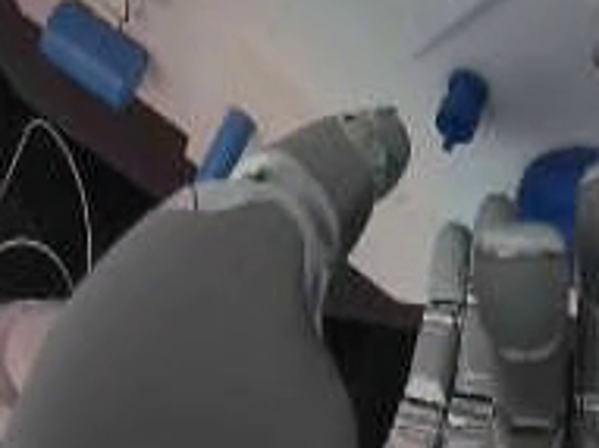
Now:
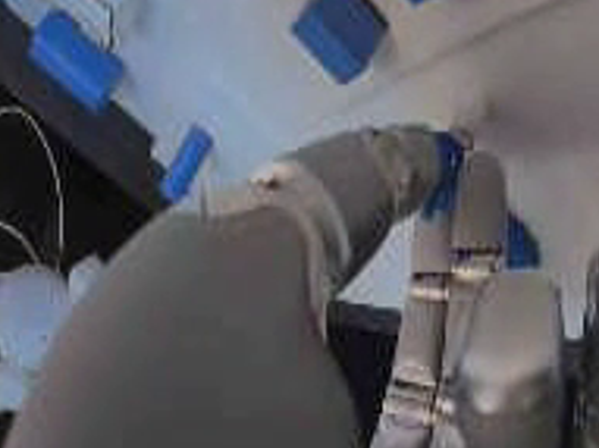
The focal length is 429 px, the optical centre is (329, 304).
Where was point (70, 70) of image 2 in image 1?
[86, 62]
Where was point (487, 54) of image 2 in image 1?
out of view
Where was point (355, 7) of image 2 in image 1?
out of view
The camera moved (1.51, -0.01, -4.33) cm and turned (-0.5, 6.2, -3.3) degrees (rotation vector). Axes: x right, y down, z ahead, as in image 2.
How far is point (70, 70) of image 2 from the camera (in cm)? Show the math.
Same point in image 1: (86, 62)
Lens distortion: too large to triangulate
Depth ≈ 23.4 cm
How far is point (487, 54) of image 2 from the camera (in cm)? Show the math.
Same point in image 1: out of view, so can't triangulate
Depth ≈ 11.2 cm
